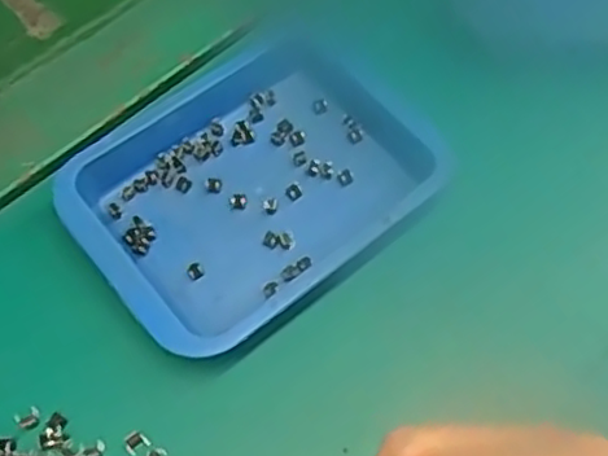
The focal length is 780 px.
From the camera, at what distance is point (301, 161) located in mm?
376

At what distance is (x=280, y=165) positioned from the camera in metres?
0.377

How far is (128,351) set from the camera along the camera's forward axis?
1.127ft

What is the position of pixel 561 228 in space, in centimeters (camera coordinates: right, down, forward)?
(12.4, 0.0, 36.9)

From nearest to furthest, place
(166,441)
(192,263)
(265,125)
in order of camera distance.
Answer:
(166,441) < (192,263) < (265,125)

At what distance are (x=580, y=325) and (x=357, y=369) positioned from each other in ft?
0.338

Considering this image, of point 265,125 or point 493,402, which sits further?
point 265,125

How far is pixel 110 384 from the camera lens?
33.5cm

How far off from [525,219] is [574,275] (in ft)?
0.120

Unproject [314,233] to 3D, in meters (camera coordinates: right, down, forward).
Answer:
(0.005, 0.003, 0.357)

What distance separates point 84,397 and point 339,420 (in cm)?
10.8

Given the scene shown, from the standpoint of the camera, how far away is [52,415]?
1.071 ft

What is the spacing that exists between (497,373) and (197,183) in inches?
6.52

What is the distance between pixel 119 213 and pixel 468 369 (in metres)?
0.176

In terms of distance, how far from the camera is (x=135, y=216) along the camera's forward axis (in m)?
0.364

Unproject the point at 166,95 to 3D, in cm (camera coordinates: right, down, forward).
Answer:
(-6.8, -6.6, 39.5)

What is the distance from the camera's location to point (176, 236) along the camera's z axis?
36.1 cm

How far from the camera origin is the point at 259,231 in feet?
1.183

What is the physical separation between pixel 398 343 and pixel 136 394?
117 mm

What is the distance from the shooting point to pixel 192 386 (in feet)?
1.100

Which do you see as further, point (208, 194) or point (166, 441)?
point (208, 194)

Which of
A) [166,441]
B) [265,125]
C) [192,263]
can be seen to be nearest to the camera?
[166,441]
